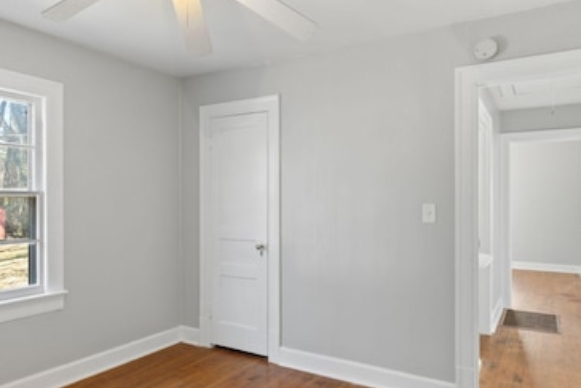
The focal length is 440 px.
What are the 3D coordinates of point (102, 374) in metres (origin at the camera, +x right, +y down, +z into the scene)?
(-1.44, 1.39, 3.32)

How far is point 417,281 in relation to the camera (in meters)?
3.07

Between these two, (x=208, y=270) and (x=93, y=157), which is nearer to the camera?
(x=93, y=157)

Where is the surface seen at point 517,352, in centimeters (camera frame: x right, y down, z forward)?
(199, 140, 394)

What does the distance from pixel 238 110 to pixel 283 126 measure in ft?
1.57

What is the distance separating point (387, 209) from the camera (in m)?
3.19

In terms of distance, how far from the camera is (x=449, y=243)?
2.96m

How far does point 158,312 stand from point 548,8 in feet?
12.0

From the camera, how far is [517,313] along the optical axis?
5.30 meters

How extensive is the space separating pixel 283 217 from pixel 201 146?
3.48ft

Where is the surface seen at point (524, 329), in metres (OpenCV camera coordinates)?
(2.41, 1.41, 4.63)

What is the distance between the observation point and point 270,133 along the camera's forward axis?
3.69 meters

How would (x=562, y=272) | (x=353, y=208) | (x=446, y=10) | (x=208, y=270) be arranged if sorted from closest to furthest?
(x=446, y=10) < (x=353, y=208) < (x=208, y=270) < (x=562, y=272)

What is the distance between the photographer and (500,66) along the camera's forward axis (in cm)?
283

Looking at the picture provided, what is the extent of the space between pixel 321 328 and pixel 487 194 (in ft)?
7.86

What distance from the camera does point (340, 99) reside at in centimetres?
338

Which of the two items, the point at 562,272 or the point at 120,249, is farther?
the point at 562,272

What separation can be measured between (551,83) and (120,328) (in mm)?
4413

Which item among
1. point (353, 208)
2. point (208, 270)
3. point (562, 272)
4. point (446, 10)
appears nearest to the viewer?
point (446, 10)

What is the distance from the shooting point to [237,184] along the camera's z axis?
3.89 metres

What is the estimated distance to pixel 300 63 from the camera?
356 centimetres

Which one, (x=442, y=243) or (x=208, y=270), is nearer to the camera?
(x=442, y=243)

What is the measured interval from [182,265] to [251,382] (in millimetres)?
1380
